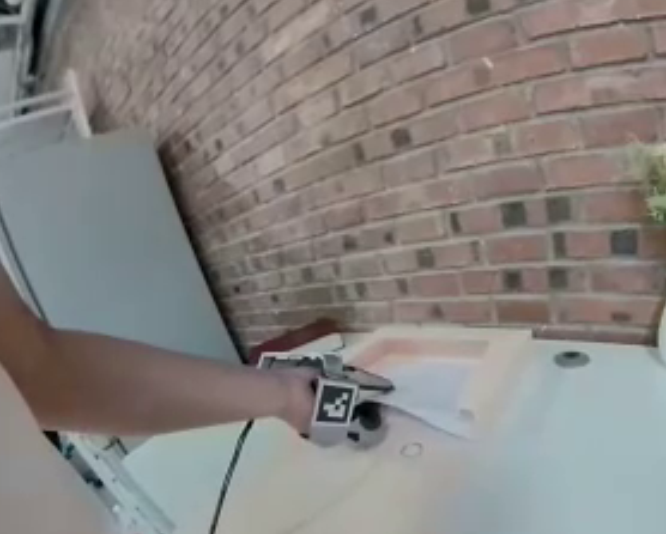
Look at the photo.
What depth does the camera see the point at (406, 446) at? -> 0.444 meters.
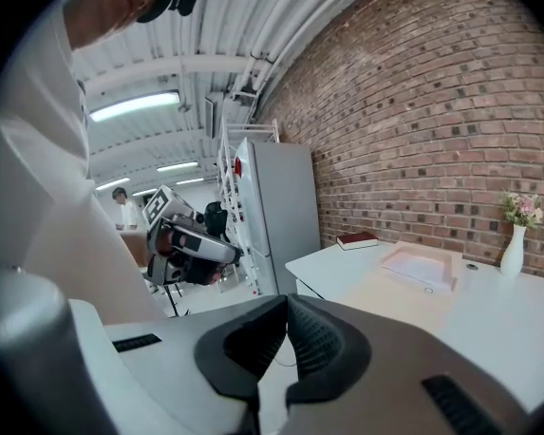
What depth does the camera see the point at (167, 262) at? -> 0.206 meters.
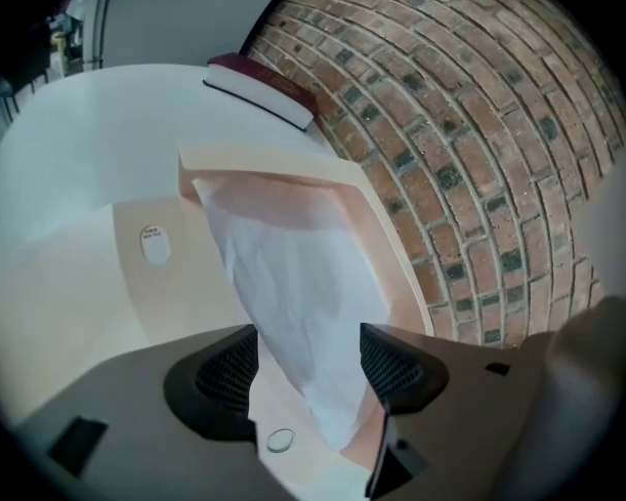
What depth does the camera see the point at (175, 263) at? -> 0.095 meters.
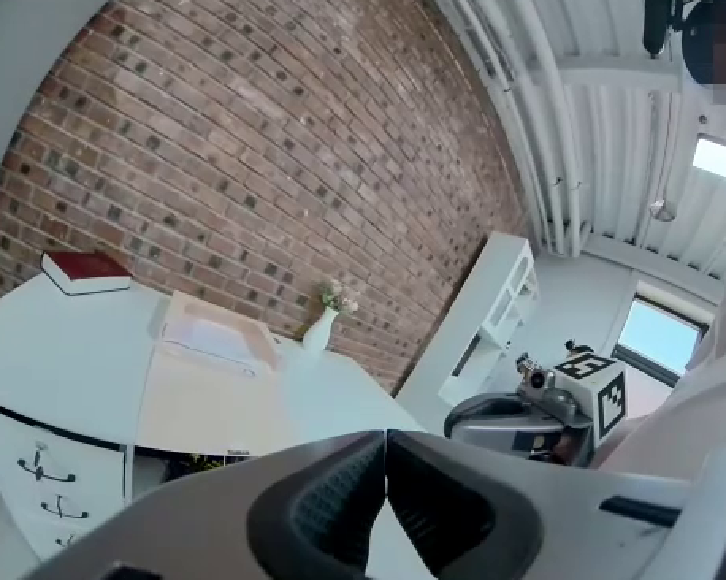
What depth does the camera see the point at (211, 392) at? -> 0.444 meters.
